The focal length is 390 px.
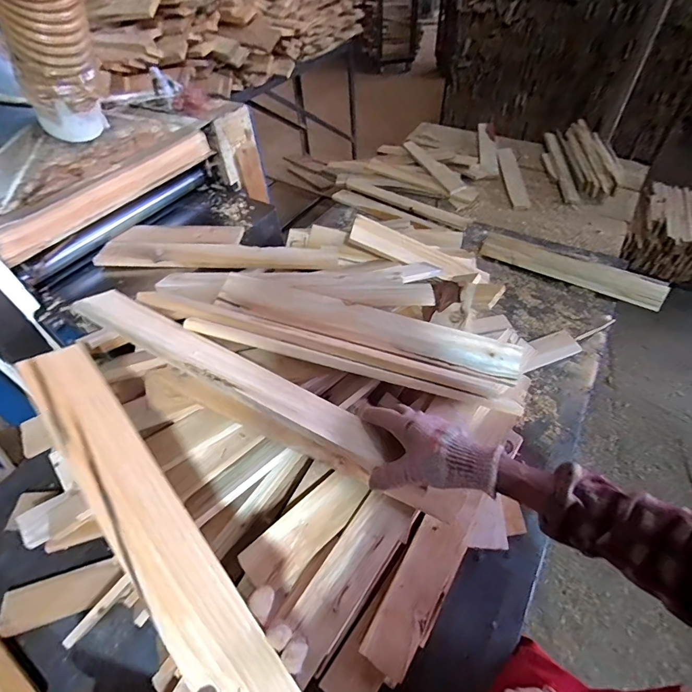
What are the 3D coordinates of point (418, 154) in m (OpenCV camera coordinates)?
(0.286, -0.752, 1.520)

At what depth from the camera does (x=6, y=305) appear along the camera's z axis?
71.7cm

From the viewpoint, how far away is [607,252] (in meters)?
1.193

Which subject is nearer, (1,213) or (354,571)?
(354,571)

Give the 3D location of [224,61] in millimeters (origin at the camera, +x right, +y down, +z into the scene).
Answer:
(-452, -1056, 1438)

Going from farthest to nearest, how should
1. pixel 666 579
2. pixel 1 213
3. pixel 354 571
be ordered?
pixel 1 213
pixel 354 571
pixel 666 579

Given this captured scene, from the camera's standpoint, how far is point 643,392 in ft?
5.179

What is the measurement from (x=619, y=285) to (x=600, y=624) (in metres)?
0.969

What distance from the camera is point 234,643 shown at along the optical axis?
1.144 ft

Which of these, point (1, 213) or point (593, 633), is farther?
point (593, 633)

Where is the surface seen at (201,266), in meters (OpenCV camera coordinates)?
(-0.318, -0.176, 0.855)

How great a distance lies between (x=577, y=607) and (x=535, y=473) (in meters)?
1.086

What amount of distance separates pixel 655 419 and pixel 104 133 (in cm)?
194.9

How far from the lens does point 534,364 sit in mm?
955

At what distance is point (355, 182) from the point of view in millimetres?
1516

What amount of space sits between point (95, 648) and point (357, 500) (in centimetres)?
50.6

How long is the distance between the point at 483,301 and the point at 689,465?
1208 millimetres

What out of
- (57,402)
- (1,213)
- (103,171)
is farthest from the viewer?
(103,171)

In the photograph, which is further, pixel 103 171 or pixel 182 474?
pixel 103 171

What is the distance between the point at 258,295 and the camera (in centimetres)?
66.1

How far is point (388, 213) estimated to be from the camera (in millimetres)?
1437

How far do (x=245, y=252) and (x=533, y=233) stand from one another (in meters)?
0.959

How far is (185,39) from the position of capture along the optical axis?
130.8 cm
